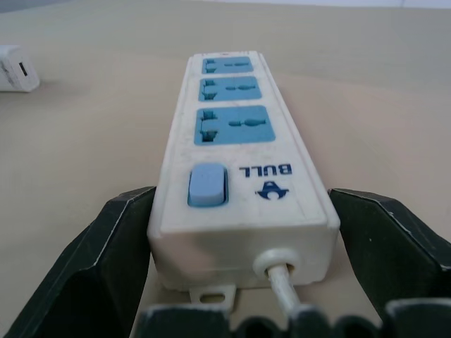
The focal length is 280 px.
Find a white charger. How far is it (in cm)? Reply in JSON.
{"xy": [15, 68], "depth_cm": 21.9}
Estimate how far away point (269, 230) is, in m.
0.076
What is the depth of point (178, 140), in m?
0.112
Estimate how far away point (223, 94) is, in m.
0.142
